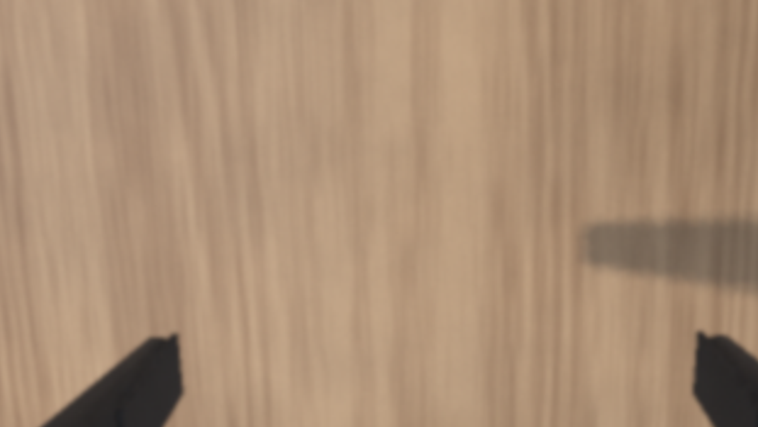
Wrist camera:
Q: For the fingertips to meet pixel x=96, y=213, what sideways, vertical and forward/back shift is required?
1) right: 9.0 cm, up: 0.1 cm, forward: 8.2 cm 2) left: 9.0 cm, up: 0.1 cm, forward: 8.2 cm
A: 2
